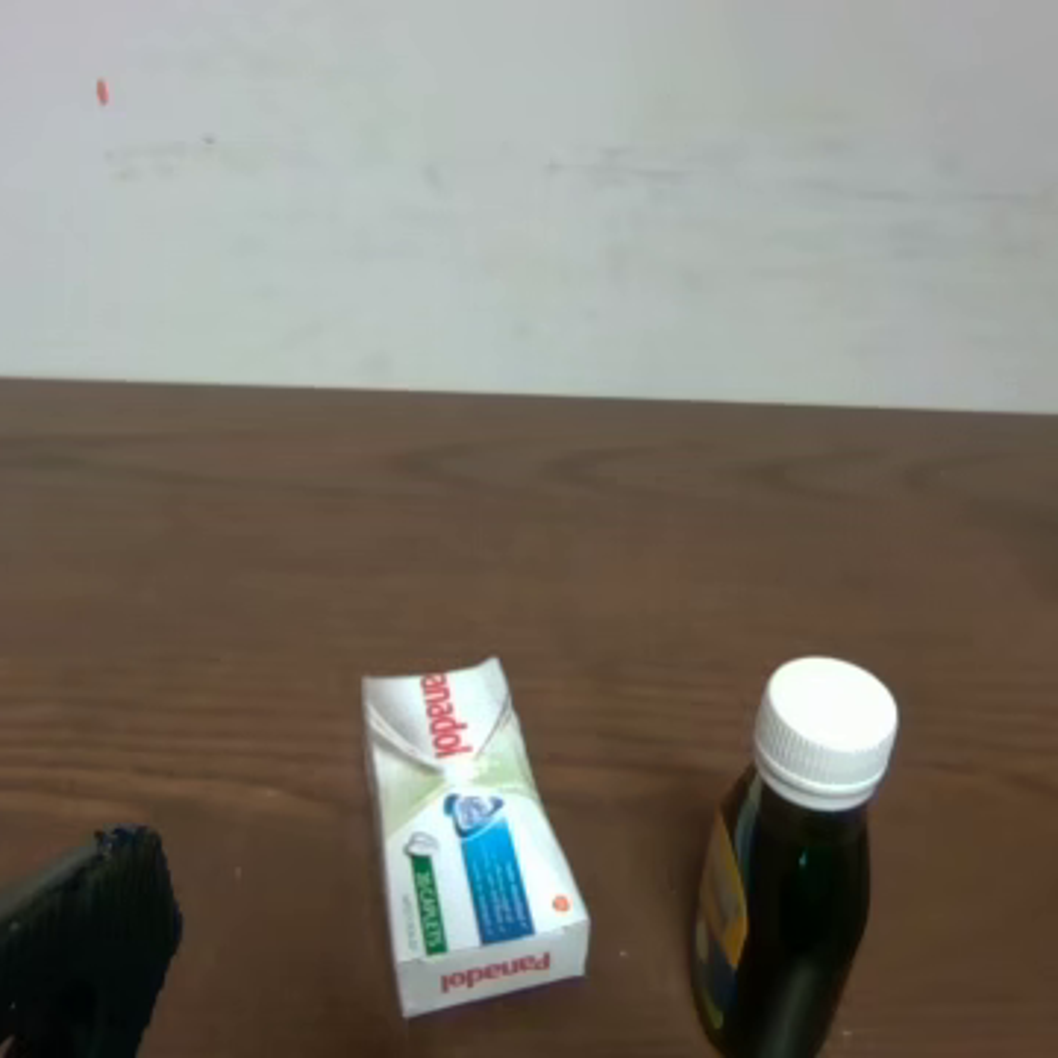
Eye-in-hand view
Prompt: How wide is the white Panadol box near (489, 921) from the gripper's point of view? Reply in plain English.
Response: It's about 47 millimeters across.

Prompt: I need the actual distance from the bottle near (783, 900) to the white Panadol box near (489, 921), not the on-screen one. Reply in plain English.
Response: Approximately 78 millimeters.

